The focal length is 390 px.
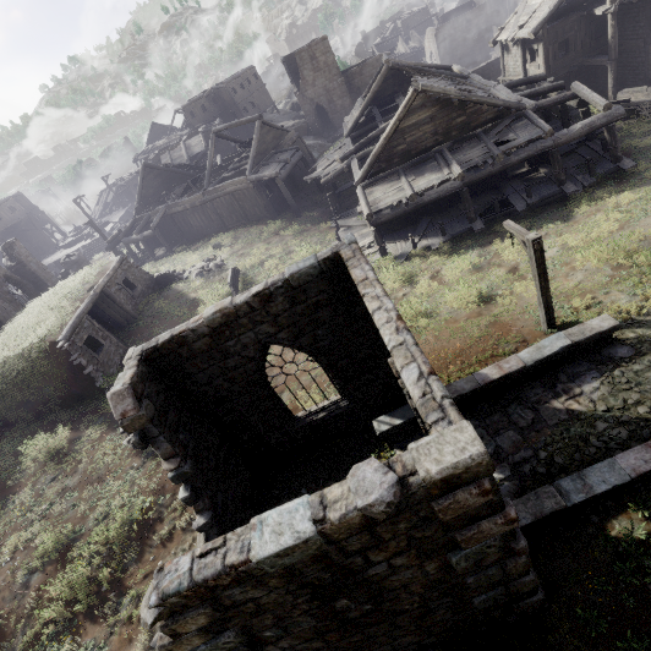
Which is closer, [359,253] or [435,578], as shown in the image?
[435,578]

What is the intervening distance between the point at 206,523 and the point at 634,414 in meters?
9.48

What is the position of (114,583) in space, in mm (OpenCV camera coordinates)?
(-5620, 6812, 10996)

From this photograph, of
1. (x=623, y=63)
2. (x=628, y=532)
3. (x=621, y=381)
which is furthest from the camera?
(x=623, y=63)

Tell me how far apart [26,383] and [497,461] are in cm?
1858

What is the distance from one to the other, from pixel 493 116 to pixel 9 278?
101 feet

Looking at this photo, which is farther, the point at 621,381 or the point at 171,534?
the point at 171,534

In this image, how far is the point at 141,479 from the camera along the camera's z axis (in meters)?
13.5

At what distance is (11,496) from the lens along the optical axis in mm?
14361

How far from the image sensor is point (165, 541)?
37.7 ft

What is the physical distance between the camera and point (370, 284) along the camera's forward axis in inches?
279

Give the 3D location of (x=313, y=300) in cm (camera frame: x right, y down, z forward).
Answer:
(-27, -63, 920)

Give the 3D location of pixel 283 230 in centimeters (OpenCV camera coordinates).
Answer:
(-297, -680, 2734)

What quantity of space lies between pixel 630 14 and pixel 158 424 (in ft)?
109

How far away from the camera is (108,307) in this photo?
2102 centimetres

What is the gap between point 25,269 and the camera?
89.5 feet

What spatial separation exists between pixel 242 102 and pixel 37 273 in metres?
39.7

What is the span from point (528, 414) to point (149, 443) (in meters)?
8.81

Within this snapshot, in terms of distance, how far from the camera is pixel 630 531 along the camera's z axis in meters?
6.81

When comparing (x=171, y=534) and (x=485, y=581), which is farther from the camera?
(x=171, y=534)

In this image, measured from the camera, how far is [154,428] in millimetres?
8531

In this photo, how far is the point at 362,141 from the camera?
23800mm

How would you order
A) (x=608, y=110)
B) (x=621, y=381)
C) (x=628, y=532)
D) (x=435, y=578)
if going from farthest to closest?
(x=608, y=110), (x=621, y=381), (x=628, y=532), (x=435, y=578)
